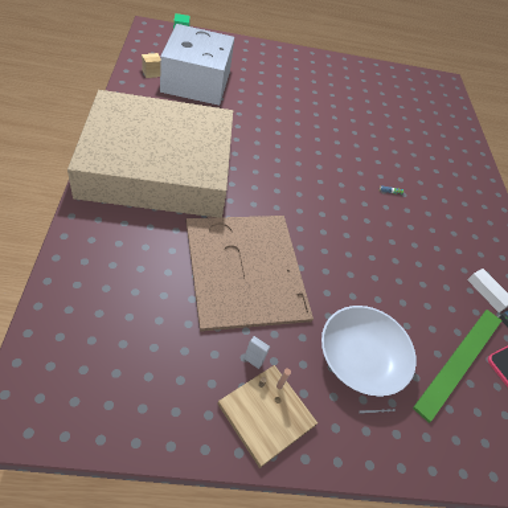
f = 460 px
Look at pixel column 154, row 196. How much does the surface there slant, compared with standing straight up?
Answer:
0 degrees.
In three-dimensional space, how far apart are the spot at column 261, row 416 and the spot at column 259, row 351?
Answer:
8 cm.
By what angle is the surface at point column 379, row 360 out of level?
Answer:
1 degree.
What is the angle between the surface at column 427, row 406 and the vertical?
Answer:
89 degrees.
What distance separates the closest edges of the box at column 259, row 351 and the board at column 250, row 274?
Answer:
4 cm.
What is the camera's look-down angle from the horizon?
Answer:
52 degrees.
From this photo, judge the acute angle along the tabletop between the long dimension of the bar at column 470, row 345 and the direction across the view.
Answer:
46 degrees.
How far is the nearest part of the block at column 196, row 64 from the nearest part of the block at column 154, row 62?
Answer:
1 cm.
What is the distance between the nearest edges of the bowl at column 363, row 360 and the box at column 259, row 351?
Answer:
8 cm.
